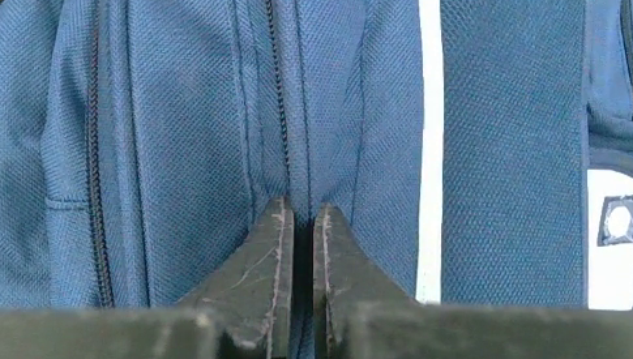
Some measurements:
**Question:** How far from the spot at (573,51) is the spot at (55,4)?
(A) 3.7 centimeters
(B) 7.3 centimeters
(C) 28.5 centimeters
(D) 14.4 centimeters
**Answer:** (D)

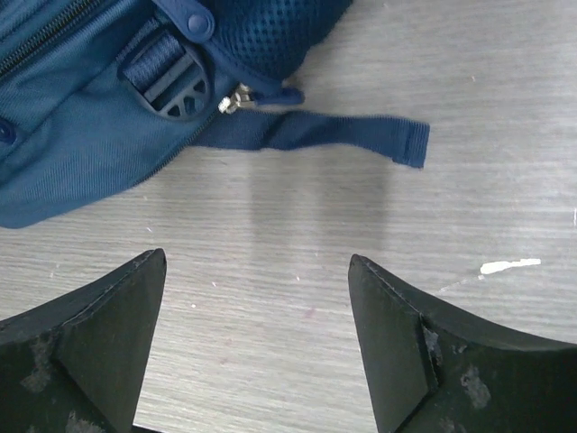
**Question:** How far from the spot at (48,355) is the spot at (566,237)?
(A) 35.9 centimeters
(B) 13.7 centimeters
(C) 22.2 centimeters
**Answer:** (C)

